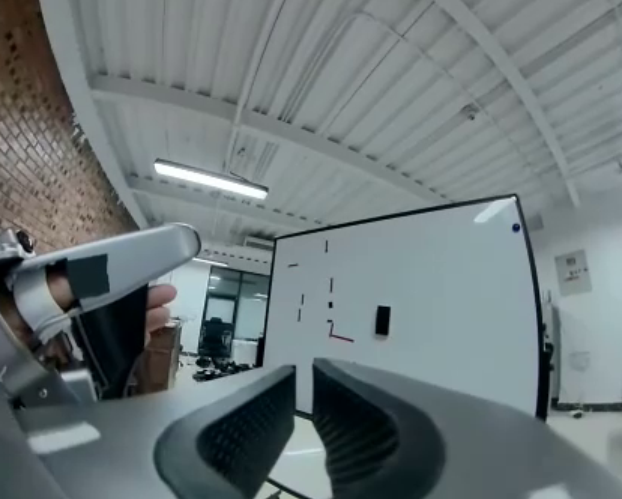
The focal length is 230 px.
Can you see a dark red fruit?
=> No
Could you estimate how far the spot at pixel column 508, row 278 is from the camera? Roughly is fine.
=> The distance between the camera and the spot at pixel column 508, row 278 comes out to 64 centimetres.
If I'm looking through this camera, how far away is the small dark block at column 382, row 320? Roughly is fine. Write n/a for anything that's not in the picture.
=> Relative to the camera, the small dark block at column 382, row 320 sits at a depth of 86 centimetres.
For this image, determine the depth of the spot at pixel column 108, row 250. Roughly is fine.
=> The spot at pixel column 108, row 250 sits 9 centimetres from the camera.
